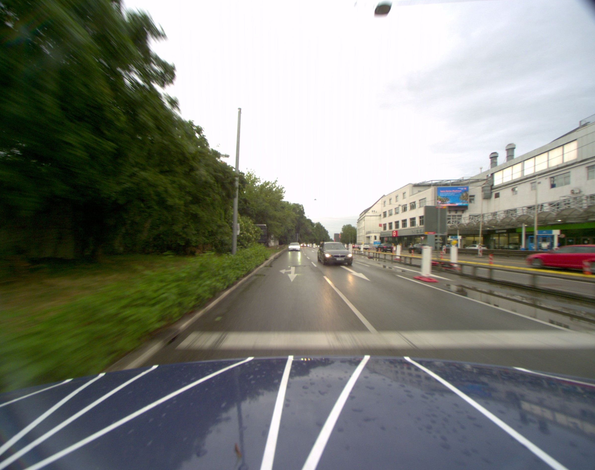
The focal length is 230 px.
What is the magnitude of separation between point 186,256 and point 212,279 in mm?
9138

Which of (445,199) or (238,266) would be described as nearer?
(238,266)

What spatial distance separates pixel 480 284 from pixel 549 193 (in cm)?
4146

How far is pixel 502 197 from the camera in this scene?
44.3 metres

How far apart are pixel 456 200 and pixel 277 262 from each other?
46.3 metres

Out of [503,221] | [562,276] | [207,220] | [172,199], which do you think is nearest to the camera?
[172,199]

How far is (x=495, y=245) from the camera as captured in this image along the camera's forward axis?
45.7 metres

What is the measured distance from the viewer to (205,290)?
15.6ft

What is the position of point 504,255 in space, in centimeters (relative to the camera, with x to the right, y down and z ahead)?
(2293, 236, 2573)

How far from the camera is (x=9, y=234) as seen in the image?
846 cm

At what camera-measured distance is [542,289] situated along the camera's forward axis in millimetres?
8136

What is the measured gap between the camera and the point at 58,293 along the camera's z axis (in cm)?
566

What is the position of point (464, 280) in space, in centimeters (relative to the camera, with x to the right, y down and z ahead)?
(689, 190, 952)

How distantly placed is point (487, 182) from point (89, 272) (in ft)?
201

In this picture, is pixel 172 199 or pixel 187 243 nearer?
pixel 172 199

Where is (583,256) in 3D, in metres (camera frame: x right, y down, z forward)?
(13.82, 1.08, 11.32)

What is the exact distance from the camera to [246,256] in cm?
1062

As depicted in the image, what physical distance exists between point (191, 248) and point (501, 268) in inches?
783

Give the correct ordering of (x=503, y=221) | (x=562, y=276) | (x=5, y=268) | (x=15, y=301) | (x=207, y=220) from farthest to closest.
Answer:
(x=503, y=221) → (x=562, y=276) → (x=207, y=220) → (x=5, y=268) → (x=15, y=301)

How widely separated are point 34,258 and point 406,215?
64.2 m

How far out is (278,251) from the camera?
3068cm

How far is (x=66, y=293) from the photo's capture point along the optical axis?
5679 millimetres

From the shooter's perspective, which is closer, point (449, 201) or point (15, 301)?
point (15, 301)
